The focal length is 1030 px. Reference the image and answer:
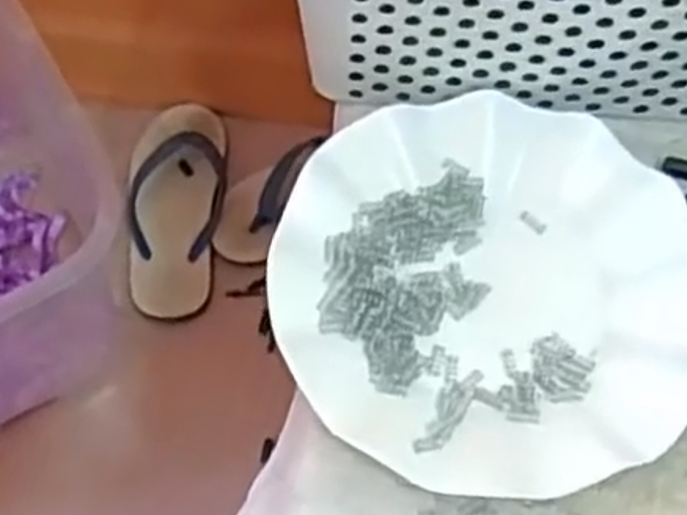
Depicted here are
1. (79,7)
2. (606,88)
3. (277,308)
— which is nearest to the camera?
(277,308)

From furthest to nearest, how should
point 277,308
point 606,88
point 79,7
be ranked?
point 79,7
point 606,88
point 277,308

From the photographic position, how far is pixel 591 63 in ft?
1.501

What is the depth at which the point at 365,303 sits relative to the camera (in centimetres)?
44.2

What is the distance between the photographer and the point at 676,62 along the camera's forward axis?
0.452 m

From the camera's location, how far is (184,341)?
974 millimetres

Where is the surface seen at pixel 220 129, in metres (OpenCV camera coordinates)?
(-0.124, -0.129, 1.042)

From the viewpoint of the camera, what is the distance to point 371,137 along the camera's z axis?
472 mm

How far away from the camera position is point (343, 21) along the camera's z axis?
17.34 inches

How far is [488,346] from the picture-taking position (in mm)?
442

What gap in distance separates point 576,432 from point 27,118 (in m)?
0.733

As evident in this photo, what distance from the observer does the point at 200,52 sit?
3.219 ft

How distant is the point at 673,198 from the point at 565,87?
0.070 m

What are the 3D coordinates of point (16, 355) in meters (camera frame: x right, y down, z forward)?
(-0.294, 0.088, 0.919)

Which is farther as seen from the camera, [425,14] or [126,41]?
[126,41]

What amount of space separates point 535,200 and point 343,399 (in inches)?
5.28

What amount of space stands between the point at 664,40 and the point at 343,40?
13.6 cm

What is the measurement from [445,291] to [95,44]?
2.066 ft

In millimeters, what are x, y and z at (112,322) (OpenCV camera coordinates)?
(-215, 61, 955)

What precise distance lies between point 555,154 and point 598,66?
0.144 ft

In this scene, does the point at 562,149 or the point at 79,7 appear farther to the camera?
the point at 79,7

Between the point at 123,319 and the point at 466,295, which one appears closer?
the point at 466,295

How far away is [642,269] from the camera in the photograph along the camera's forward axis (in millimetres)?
450
